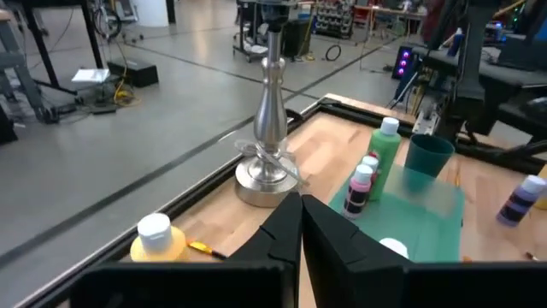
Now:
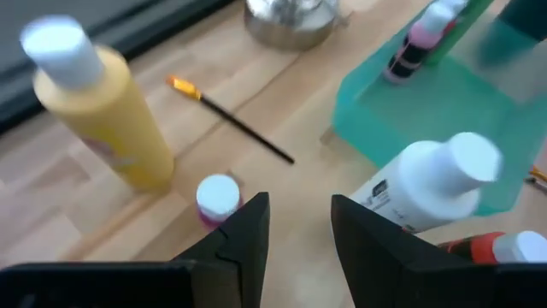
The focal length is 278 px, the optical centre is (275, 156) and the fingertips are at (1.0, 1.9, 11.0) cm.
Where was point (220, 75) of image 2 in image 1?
[224, 233]
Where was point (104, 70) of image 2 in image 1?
[172, 239]
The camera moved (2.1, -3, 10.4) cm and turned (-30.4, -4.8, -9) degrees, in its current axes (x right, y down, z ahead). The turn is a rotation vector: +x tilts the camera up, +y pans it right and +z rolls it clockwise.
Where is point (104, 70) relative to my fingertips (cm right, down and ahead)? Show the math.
Same point in image 1: (172, 239)
Lens distortion: small
Without the rotation = (172, 239) rotated by (30.4, 4.8, 9) degrees = (198, 73)
Shift in x = 198 - 104 = 94 px
Pixels from centre = 198 - 275 = -77 px
Depth = (focal length * move right - pixels from centre * move ahead) / shift = (278 * 2.1 - (-77) * 10.4) / 94 = (583.8 - (-800.8)) / 94 = 1384.6 / 94 = 14.7 cm
Right of the camera ≈ -9.2 cm
Down from the camera ≈ -4.6 cm
Offset = (right, down, depth) - fingertips = (-9.2, -4.6, 14.7) - (1.0, 1.9, 11.0) = (-10.2, -6.5, 3.7) cm
If I closed now, would that point be between the fingertips? no
